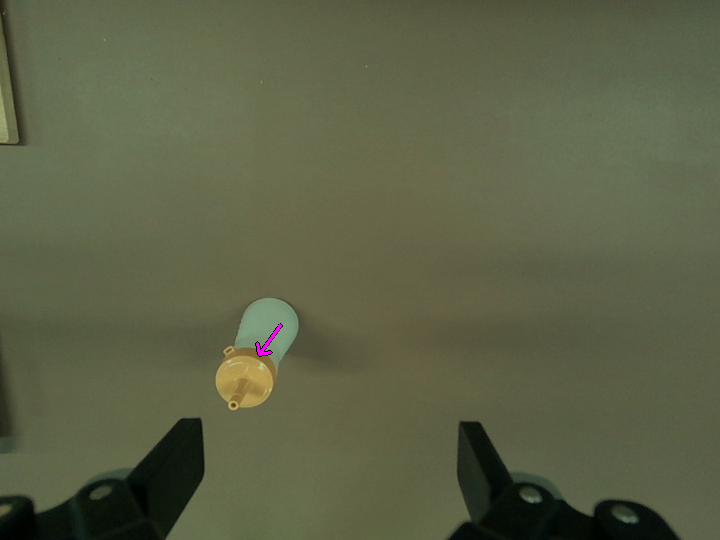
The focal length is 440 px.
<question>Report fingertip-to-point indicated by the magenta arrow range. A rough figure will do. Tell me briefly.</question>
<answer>26 cm.</answer>
